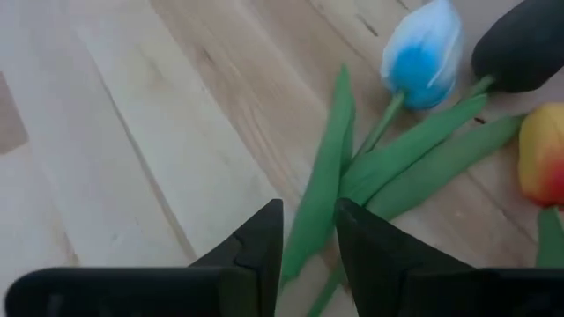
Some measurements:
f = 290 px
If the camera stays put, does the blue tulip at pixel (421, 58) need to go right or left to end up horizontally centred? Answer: left
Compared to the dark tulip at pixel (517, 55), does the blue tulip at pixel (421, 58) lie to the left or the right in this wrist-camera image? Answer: left
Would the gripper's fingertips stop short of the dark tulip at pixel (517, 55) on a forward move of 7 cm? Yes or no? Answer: no
